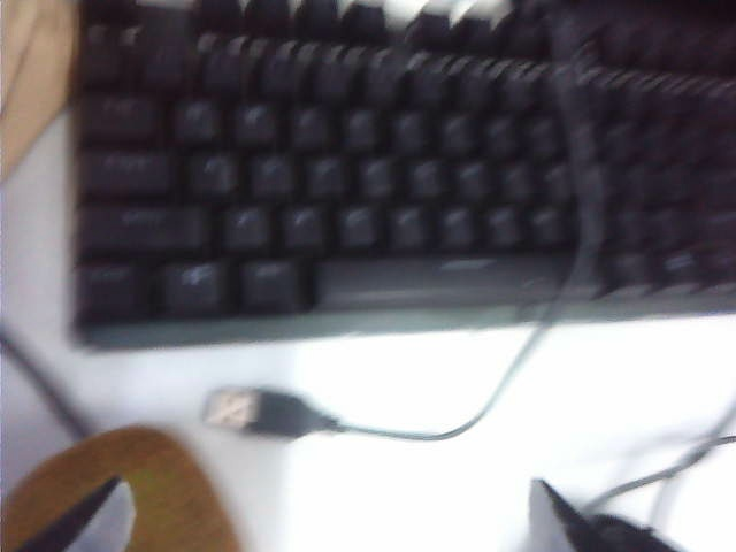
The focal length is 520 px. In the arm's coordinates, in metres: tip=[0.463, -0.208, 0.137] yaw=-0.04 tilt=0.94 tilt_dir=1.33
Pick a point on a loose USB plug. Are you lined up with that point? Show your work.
Loose USB plug: pixel (255, 412)
Spot straight below the gripper: (273, 493)
Error right in the picture ≈ -0.009 m
Error up in the picture ≈ 0.027 m
Picture right, in the arm's axes = (cos(yaw), sin(yaw)) = (cos(-0.04), sin(-0.04)) = (0.999, -0.040)
Picture up, in the arm's axes = (-sin(yaw), cos(yaw)) = (0.040, 0.999)
Move = error right * picture right + error up * picture up = -0.009 * (0.999, -0.040) + 0.027 * (0.040, 0.999) = (-0.008, 0.027) m
Goal = tip + move = (0.463, -0.208) + (-0.008, 0.027) = (0.455, -0.181) m
Length of the move = sqrt((-0.008)^2 + 0.027^2) = 0.028 m
Lined up (within 0.02 m)? 0.028 >= 0.02, so no
